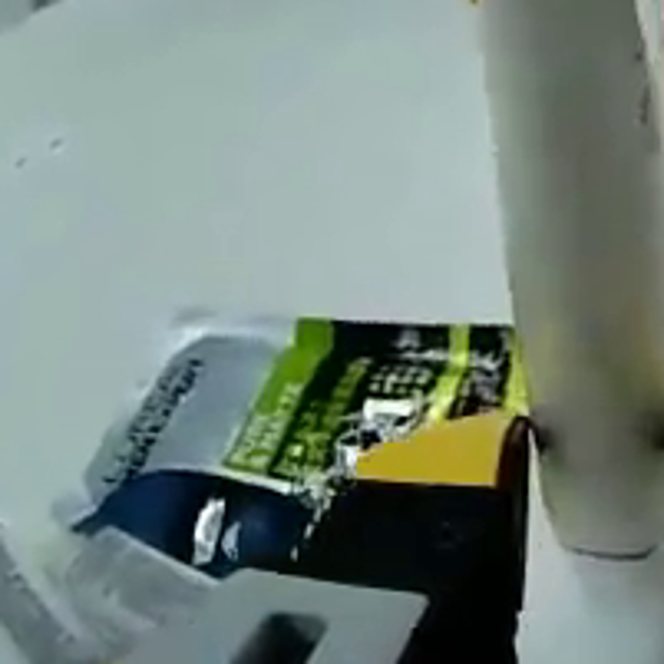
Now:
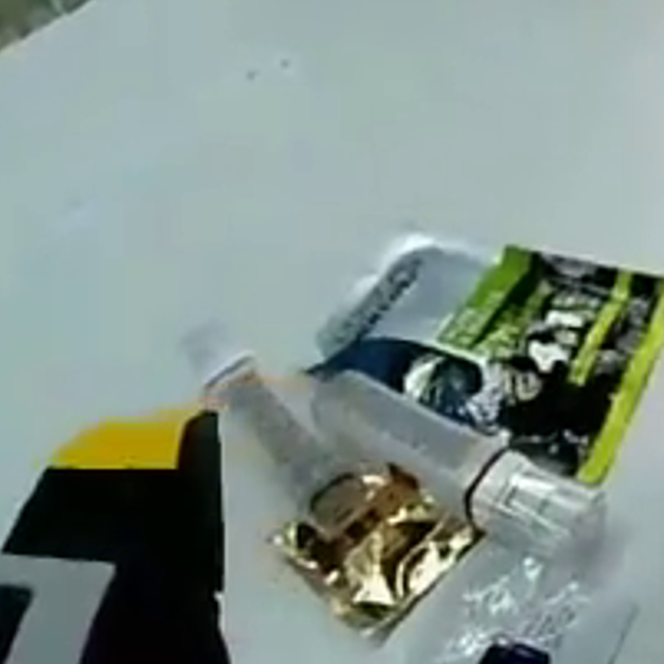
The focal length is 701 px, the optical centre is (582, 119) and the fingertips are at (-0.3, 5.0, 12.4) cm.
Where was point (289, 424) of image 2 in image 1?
[43, 618]
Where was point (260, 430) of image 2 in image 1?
[12, 628]
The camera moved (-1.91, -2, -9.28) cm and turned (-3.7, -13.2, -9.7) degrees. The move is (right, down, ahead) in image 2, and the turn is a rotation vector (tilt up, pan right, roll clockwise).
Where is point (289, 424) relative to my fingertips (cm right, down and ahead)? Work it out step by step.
Match in image 1: (43, 618)
Lens distortion: too large to triangulate
Depth by eye: about 23.9 cm
Right of the camera: about -11.5 cm
Down from the camera: about 12.0 cm
Offset = (right, down, depth) - fingertips = (-11.5, 12.0, 23.9) - (-0.3, 5.0, 12.4) = (-11.2, 7.0, 11.5) cm
Between the fingers? no
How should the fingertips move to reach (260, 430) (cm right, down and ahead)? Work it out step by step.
Match in image 1: (12, 628)
Lens distortion: too large to triangulate
Depth by eye: about 23.6 cm
Right of the camera: about -12.7 cm
Down from the camera: about 12.3 cm
Offset = (right, down, depth) - fingertips = (-12.7, 12.3, 23.6) - (-0.3, 5.0, 12.4) = (-12.4, 7.3, 11.2) cm
Between the fingers? no
